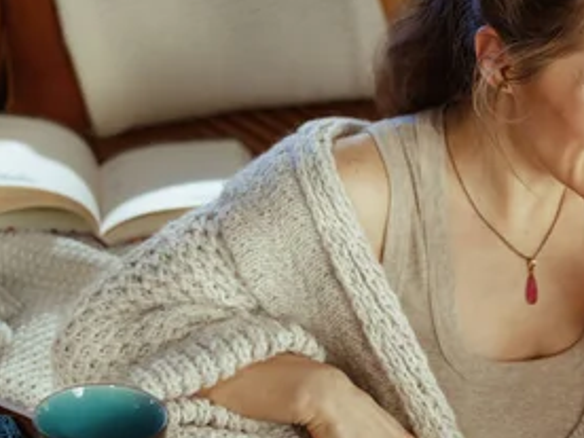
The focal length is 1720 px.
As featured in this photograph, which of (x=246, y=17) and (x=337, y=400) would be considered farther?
(x=246, y=17)

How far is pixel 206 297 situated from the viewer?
1.60 metres

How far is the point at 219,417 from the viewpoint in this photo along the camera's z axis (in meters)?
1.58

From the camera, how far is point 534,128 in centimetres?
159

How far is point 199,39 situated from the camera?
2.36 m

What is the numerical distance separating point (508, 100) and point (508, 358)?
270 millimetres

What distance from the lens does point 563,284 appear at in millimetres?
1726

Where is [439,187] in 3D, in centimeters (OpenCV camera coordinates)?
(14, -3, 168)

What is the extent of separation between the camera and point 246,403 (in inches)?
62.5

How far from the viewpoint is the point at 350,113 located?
2.44 m

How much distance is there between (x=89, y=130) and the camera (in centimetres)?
242

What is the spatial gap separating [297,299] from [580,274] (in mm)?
300

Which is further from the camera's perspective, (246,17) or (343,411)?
(246,17)

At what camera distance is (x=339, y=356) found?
1.68 meters

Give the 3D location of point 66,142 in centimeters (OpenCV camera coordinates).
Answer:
(-30, -10, 228)

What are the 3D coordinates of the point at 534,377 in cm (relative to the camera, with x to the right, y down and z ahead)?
(24, 16, 169)

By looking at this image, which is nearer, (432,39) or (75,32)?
(432,39)

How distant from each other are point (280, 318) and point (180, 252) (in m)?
0.12

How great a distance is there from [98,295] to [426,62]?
41 centimetres

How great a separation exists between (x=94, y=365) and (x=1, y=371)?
0.87 ft

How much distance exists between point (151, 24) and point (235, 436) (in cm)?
92
